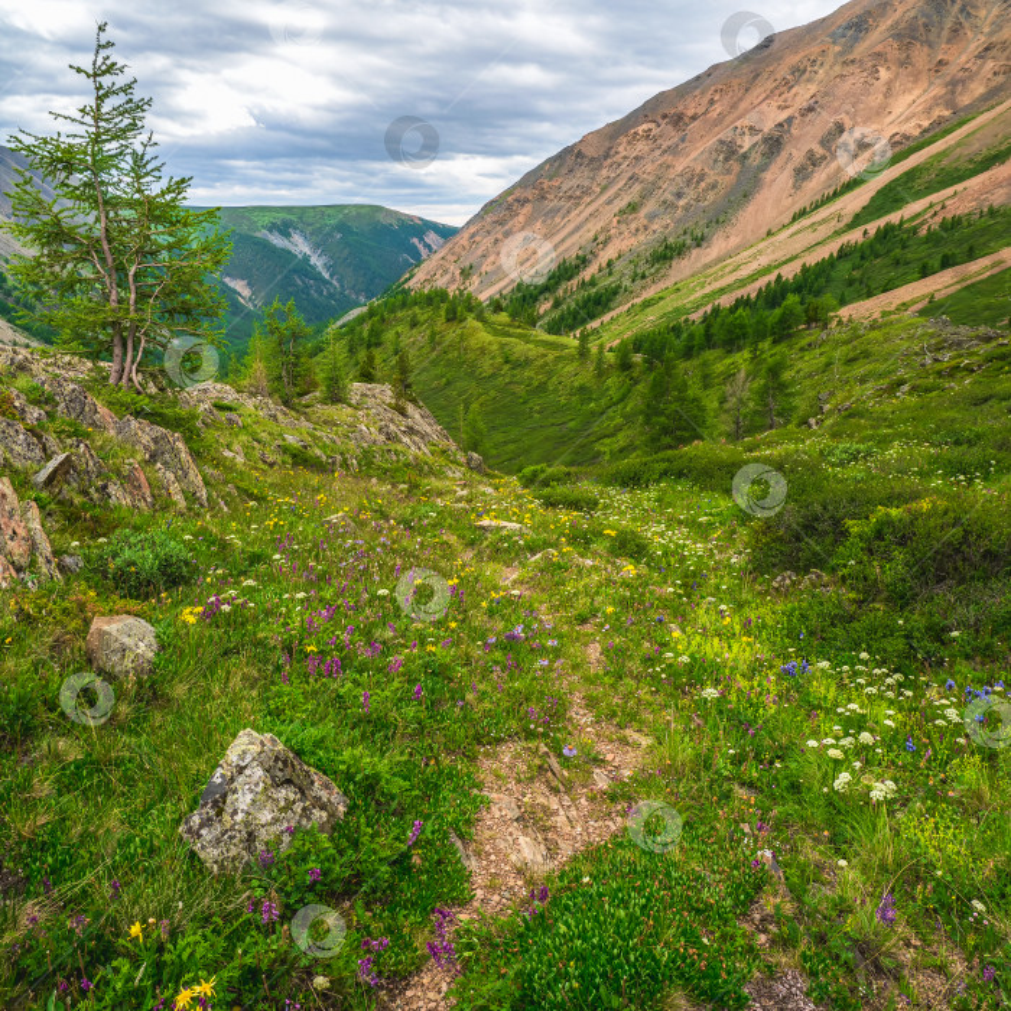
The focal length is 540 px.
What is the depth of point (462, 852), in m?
4.711
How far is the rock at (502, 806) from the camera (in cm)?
536.3
